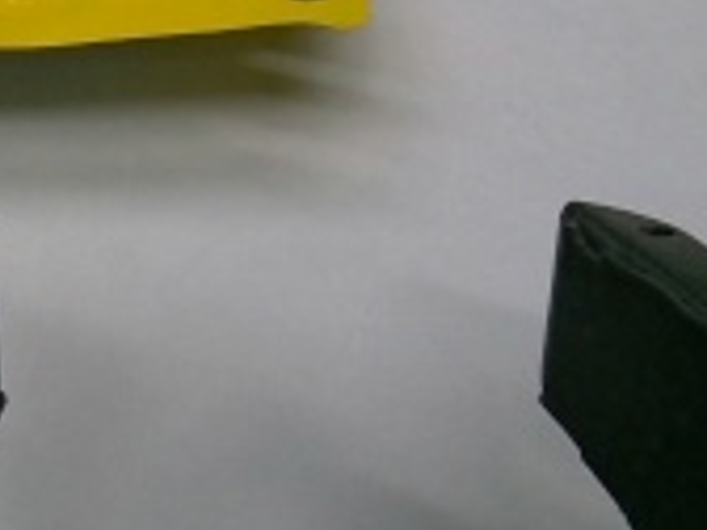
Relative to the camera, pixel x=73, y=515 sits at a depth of one hundred twenty-nine millimetres.
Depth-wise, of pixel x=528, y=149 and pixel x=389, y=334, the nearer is pixel x=389, y=334.
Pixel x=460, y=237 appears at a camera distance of one hundred sixty-three millimetres.
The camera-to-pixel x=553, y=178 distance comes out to one hundred seventy-four millimetres.
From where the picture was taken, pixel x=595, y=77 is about one hundred ninety millimetres away.
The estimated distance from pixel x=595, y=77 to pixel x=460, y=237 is fifty-one millimetres.
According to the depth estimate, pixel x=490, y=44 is one hundred ninety-three millimetres from the camera.
